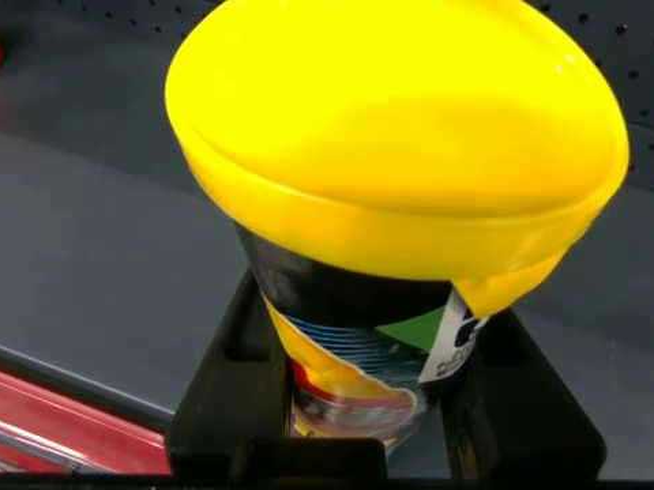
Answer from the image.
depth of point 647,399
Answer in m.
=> 0.264
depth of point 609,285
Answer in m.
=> 0.310
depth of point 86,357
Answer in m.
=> 0.234
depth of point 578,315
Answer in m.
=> 0.293
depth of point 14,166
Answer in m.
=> 0.305
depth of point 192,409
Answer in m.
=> 0.071
